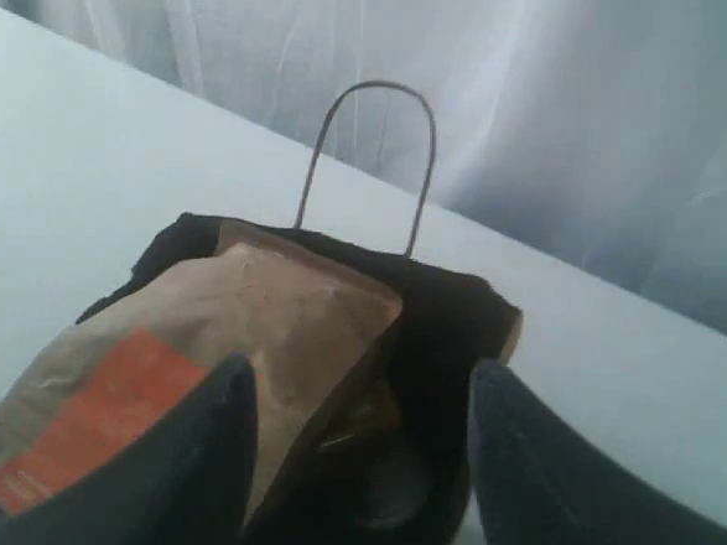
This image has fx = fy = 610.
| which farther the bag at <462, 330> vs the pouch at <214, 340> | the bag |
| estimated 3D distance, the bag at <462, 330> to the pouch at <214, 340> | 144 millimetres |
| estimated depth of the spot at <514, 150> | 765 millimetres |
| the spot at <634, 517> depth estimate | 71 millimetres |
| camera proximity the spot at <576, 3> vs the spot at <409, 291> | the spot at <409, 291> |
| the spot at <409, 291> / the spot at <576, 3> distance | 430 millimetres |
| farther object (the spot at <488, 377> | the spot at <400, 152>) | the spot at <400, 152> |
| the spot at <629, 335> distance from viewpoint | 684 millimetres |
